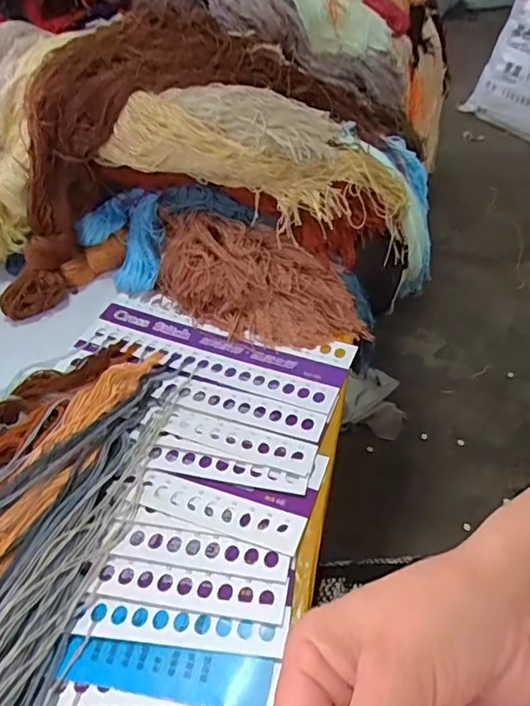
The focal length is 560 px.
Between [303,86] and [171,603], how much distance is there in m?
0.450

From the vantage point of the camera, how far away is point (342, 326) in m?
0.502

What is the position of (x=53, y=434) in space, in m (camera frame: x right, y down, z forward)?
(-0.159, 0.062, 0.419)

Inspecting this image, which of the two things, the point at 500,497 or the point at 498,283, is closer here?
the point at 500,497

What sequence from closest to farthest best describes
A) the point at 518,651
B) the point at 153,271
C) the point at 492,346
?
the point at 518,651 → the point at 153,271 → the point at 492,346

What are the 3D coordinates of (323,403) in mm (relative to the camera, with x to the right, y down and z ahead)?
(48, 41, 452)

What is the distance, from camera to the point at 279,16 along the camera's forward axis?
0.582 m

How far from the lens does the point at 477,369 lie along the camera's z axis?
47.82 inches

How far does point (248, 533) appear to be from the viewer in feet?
1.249

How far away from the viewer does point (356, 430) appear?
1.089 m

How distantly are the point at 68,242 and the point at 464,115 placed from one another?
4.518 ft

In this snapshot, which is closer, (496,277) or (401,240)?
(401,240)

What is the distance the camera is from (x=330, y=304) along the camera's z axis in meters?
0.500

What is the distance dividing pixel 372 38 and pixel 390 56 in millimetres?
29

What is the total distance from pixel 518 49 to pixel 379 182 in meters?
1.176

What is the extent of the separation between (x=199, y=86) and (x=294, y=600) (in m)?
0.416

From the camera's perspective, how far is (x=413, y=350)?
1.212m

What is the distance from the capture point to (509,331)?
125.9 centimetres

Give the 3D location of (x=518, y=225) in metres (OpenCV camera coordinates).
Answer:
(0.624, -0.314, 1.378)

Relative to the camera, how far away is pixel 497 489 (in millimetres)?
1012

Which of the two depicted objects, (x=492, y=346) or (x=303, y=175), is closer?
(x=303, y=175)

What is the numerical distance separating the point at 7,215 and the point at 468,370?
3.164 ft

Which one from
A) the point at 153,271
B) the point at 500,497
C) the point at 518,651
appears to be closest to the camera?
the point at 518,651
